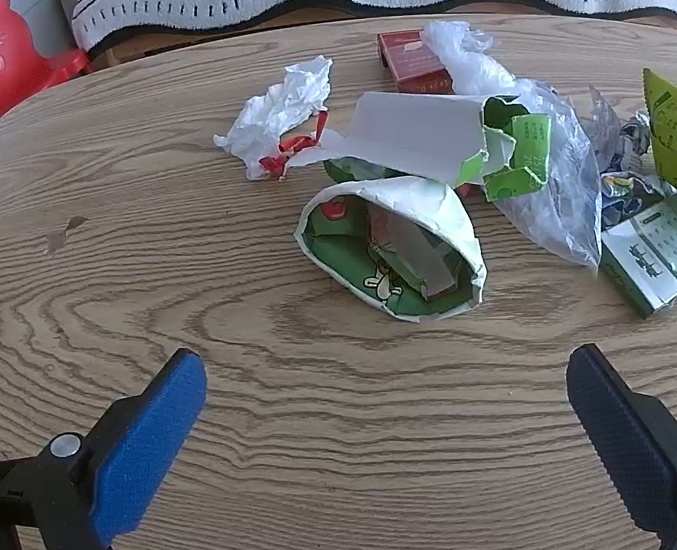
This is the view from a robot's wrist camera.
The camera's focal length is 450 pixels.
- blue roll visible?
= no
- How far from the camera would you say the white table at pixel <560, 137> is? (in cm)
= white table not visible
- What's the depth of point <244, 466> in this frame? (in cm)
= 18.7
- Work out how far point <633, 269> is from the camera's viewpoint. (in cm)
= 20.0
